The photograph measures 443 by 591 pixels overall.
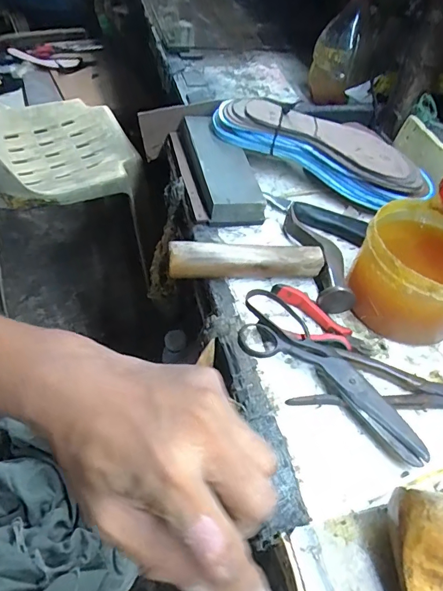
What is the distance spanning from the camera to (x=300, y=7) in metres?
0.857

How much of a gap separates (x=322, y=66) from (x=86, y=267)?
1002mm

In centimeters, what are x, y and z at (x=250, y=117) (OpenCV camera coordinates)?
(3.5, -21.7, 51.1)

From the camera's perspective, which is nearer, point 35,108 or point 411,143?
point 411,143

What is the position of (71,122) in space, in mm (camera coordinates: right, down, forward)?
(-416, -480, 1159)

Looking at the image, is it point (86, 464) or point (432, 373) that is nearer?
point (86, 464)

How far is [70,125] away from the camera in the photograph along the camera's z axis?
1.158 m

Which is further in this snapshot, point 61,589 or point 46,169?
point 46,169

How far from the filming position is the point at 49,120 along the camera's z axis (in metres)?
1.169

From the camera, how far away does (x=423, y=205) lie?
0.409m

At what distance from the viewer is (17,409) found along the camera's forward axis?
224mm

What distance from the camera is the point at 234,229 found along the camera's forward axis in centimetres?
46.6

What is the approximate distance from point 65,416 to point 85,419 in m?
0.011

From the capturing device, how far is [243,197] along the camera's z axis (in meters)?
0.464

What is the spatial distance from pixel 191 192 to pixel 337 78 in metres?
0.377

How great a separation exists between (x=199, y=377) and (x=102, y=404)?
0.175 feet

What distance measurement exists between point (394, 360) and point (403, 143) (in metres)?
0.337

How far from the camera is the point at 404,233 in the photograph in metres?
0.420

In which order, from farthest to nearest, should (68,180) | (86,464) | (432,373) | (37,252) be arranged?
(37,252), (68,180), (432,373), (86,464)

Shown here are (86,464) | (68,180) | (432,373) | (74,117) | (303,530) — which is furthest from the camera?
(74,117)

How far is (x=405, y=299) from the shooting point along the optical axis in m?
0.360

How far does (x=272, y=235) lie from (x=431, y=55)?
325 millimetres

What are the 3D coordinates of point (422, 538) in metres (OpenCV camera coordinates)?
(0.113, 0.136, 0.235)
